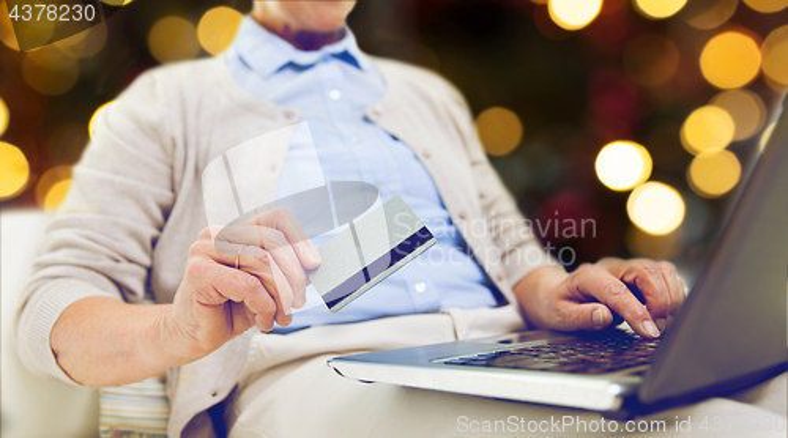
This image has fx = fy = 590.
What size is the credit card at (369, 252) along its longest edge? Reply in plain English.
=> The real-world length of the credit card at (369, 252) comes to approximately 8.3 cm.
What is the depth value of the laptop keyboard at (569, 356)? Reply in plain English.
=> The z-distance from the camera to the laptop keyboard at (569, 356) is 39.8 cm.
distance from the credit card at (369, 252) to the laptop keyboard at (569, 356)? Reply in plain English.
=> In the real scene, the credit card at (369, 252) and the laptop keyboard at (569, 356) are separated by 15.1 cm, point to point.
Which object lies further away from the lens, the light blue button-up shirt at (358, 159) or the credit card at (369, 252)? Reply in plain English.
=> Of the light blue button-up shirt at (358, 159) and the credit card at (369, 252), the one sitting further away is the light blue button-up shirt.
